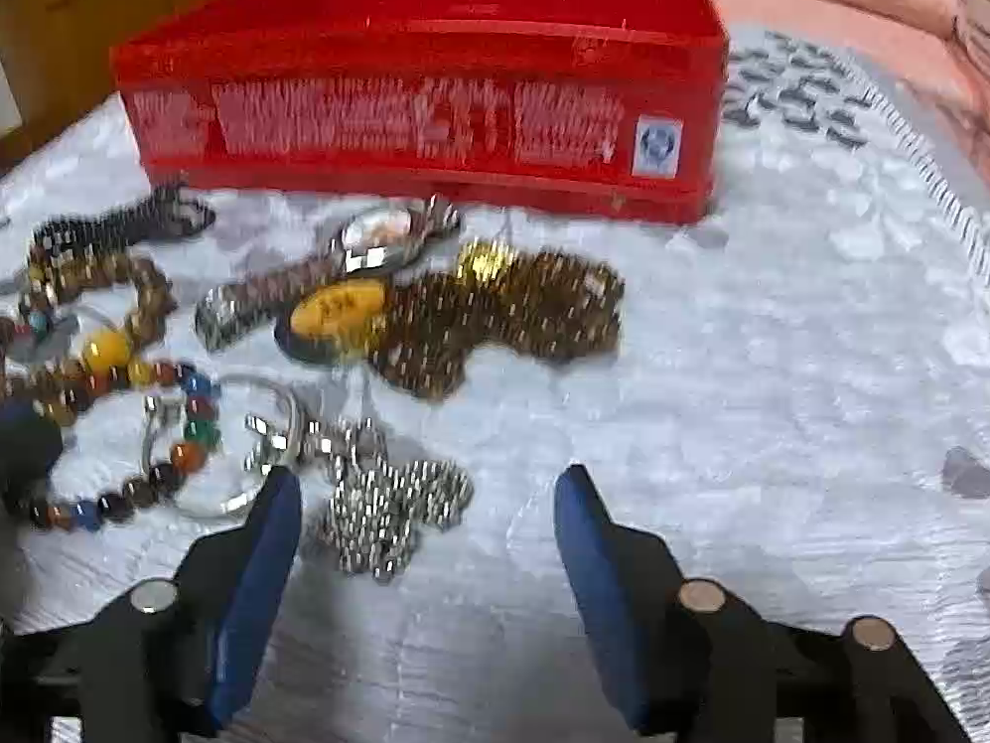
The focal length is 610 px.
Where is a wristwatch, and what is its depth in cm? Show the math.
Pixel: (379, 238)
Edge pixels: (196, 323), (455, 206)
Size in the image = sqrt((455 - 196)^2 + (323 - 206)^2) = 284 px
Actual size ≈ 9.4 cm
Distance = focal length * actual size / size in the image = 610 * 9.4 / 284 = 20.2 cm
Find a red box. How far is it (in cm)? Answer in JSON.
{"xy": [551, 73], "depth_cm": 17.5}
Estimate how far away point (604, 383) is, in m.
0.15
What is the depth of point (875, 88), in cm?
29.4
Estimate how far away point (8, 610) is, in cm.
11.2
